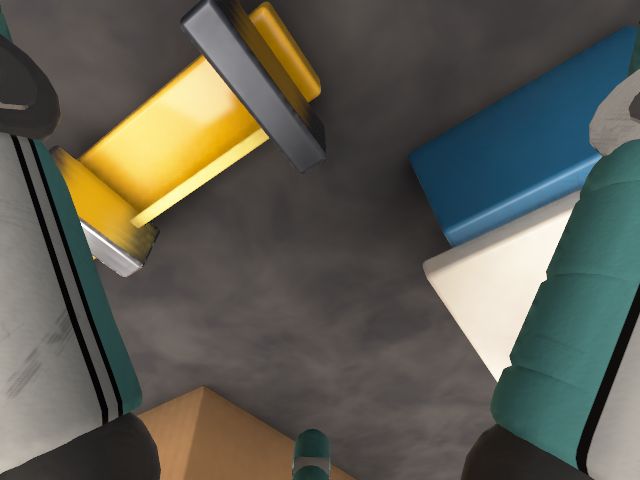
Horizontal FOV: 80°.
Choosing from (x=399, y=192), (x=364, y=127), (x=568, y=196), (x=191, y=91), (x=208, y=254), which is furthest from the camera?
(x=208, y=254)

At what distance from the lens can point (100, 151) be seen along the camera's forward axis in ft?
0.50

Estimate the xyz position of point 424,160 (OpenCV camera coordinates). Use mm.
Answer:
(44, -33, 161)

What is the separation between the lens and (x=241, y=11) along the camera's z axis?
118 millimetres

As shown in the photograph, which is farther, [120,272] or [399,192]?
[399,192]

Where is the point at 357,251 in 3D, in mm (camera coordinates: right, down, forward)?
(20, 6, 208)

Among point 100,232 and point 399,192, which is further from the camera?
point 399,192

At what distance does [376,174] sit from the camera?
0.18 metres

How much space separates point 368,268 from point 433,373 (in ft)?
0.39

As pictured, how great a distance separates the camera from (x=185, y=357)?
10.32 inches

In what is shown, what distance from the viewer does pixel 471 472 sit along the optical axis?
1.70 inches

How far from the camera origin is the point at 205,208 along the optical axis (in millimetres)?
188

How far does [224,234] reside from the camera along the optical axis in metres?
0.20

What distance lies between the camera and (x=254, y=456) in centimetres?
29.1

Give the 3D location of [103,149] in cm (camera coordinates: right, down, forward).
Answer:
(-8.5, -3.6, 15.1)

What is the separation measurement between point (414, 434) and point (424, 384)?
8.1cm

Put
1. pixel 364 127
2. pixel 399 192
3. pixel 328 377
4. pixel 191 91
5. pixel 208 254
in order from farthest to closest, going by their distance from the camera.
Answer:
pixel 328 377, pixel 208 254, pixel 399 192, pixel 364 127, pixel 191 91

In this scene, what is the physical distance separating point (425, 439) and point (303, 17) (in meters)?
0.35

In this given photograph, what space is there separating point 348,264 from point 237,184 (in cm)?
7.5

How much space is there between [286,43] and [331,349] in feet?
0.64

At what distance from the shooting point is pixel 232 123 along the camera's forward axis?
0.480 ft

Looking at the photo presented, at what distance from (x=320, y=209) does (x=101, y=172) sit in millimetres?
97
